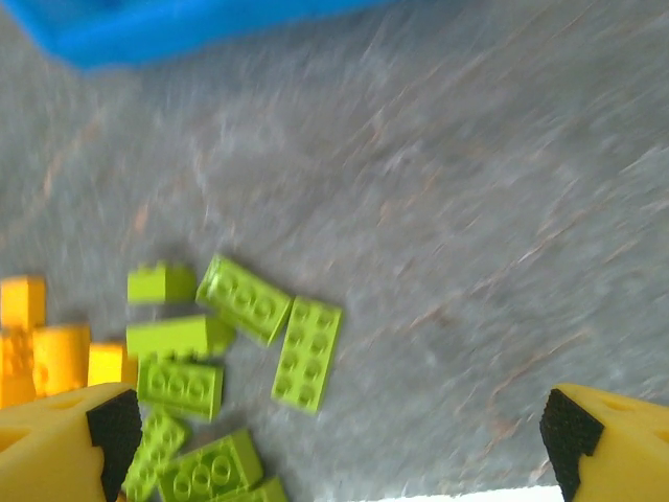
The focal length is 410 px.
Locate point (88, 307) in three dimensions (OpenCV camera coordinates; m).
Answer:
(-0.201, 0.048, 0.325)

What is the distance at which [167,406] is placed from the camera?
27.8 cm

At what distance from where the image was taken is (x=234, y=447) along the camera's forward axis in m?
0.247

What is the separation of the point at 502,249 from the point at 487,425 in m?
0.097

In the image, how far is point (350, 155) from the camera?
26.3 centimetres

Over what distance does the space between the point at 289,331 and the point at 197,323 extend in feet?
0.187

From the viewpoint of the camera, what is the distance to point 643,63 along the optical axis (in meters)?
0.213

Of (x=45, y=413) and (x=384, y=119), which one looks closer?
(x=45, y=413)

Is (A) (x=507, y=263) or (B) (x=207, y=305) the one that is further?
(B) (x=207, y=305)

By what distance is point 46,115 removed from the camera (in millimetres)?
362

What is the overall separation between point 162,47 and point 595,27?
277 mm

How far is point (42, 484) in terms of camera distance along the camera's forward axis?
65 mm

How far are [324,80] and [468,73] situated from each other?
9.3 centimetres

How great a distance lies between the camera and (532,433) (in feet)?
0.702

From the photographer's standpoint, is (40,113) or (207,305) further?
(40,113)

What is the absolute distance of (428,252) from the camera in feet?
0.790

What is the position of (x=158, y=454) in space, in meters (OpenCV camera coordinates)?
(-0.124, 0.142, 0.279)
